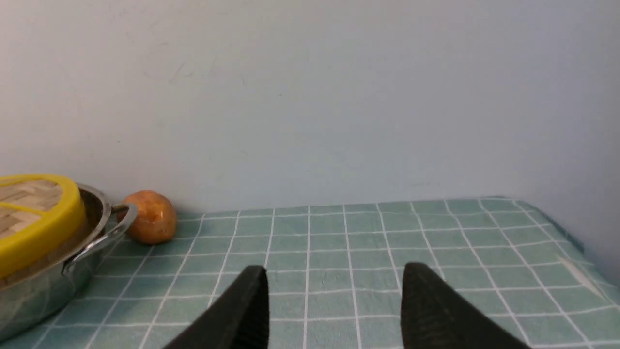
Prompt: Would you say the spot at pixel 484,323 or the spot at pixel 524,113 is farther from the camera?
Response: The spot at pixel 524,113.

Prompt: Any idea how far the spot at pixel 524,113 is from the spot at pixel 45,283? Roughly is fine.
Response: 57 centimeters.

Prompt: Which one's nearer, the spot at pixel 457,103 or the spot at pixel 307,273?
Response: The spot at pixel 307,273.

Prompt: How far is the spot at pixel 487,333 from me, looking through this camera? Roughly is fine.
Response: 8 centimeters.

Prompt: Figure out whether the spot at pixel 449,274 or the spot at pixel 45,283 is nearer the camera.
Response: The spot at pixel 45,283.

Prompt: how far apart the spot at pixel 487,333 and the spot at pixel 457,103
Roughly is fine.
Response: 52 centimeters.

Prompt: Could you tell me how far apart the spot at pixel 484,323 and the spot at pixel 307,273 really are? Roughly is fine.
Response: 40 centimeters.

